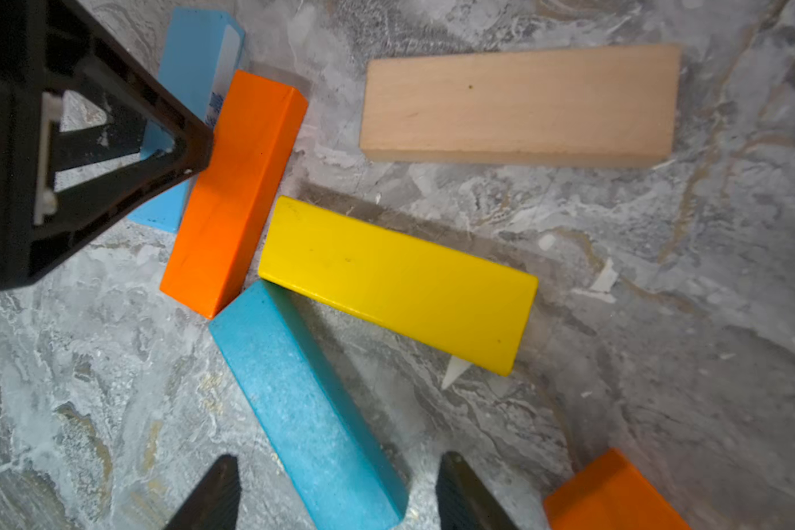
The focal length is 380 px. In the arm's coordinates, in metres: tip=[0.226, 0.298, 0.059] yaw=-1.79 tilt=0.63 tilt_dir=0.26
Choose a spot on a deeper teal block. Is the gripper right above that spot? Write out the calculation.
Deeper teal block: pixel (350, 487)
Spot straight below the gripper: (387, 419)
Offset right in the picture ≈ -0.009 m
Offset up in the picture ≈ -0.017 m
Picture right, in the arm's axes = (cos(yaw), sin(yaw)) = (cos(-1.79), sin(-1.79)) = (-0.217, -0.976)
Picture up, in the arm's axes = (-sin(yaw), cos(yaw)) = (0.976, -0.217)
Move = offset right × picture right + offset up × picture up = -0.009 × (-0.217, -0.976) + (-0.017) × (0.976, -0.217) = (-0.015, 0.012) m
Target = tip + move = (0.226, 0.298) + (-0.015, 0.012) = (0.211, 0.310) m
Length of the move = √((-0.015)² + 0.012²) = 0.019 m
Lined up (within 0.02 m)? 0.019 < 0.02, so yes
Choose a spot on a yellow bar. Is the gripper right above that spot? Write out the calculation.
Yellow bar: pixel (438, 295)
Spot straight below the gripper: (387, 419)
Offset right in the picture ≈ 0.020 m
Offset up in the picture ≈ 0.042 m
Picture right, in the arm's axes = (cos(yaw), sin(yaw)) = (cos(-1.79), sin(-1.79)) = (-0.217, -0.976)
Picture up, in the arm's axes = (-sin(yaw), cos(yaw)) = (0.976, -0.217)
Move = offset right × picture right + offset up × picture up = 0.020 × (-0.217, -0.976) + 0.042 × (0.976, -0.217) = (0.037, -0.029) m
Target = tip + move = (0.226, 0.298) + (0.037, -0.029) = (0.263, 0.269) m
Length of the move = √(0.037² + (-0.029)²) = 0.047 m
Lined up (within 0.02 m)? 0.047 ≥ 0.02, so no
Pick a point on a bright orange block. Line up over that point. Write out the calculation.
Bright orange block: pixel (262, 113)
Spot straight below the gripper: (387, 419)
Offset right in the picture ≈ -0.044 m
Offset up in the picture ≈ 0.107 m
Picture right, in the arm's axes = (cos(yaw), sin(yaw)) = (cos(-1.79), sin(-1.79)) = (-0.217, -0.976)
Picture up, in the arm's axes = (-sin(yaw), cos(yaw)) = (0.976, -0.217)
Move = offset right × picture right + offset up × picture up = -0.044 × (-0.217, -0.976) + 0.107 × (0.976, -0.217) = (0.114, 0.020) m
Target = tip + move = (0.226, 0.298) + (0.114, 0.020) = (0.340, 0.318) m
Length of the move = √(0.114² + 0.020²) = 0.116 m
Already lined up (within 0.02 m)? 0.116 ≥ 0.02, so no
